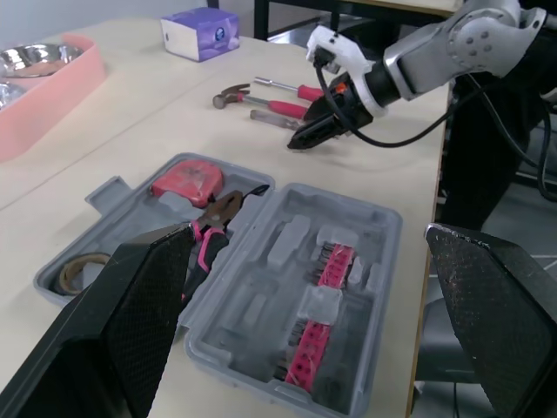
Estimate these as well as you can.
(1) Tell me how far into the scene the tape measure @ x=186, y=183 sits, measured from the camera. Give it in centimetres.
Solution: 33.7
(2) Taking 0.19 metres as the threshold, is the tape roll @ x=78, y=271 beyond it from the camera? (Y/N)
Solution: Y
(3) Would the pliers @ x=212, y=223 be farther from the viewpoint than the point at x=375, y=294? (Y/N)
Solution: Y
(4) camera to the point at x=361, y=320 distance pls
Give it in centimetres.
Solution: 24.9
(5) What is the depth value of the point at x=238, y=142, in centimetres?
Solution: 43.0
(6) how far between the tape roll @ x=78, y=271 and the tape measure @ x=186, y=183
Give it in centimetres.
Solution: 12.2
